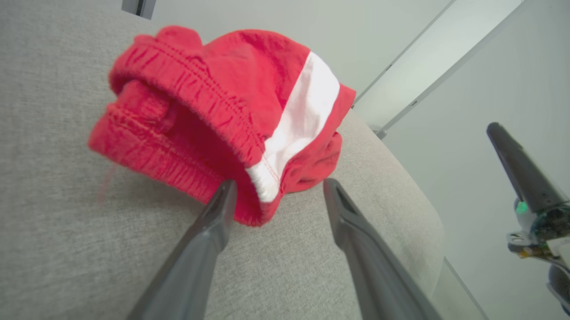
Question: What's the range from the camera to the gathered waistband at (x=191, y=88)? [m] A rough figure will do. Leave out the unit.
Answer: 0.08

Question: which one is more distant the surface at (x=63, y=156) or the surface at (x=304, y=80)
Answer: surface at (x=304, y=80)

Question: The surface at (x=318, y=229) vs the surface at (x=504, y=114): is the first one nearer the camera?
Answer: Yes.

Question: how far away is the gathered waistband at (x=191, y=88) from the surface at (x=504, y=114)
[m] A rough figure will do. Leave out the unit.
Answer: 1.46

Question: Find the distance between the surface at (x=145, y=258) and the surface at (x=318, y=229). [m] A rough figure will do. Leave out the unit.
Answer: 0.14

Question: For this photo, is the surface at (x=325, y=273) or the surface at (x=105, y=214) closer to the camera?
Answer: surface at (x=105, y=214)

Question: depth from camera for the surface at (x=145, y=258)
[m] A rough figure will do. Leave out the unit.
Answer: 0.10

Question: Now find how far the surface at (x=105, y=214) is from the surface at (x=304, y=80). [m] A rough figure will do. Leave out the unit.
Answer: 0.14

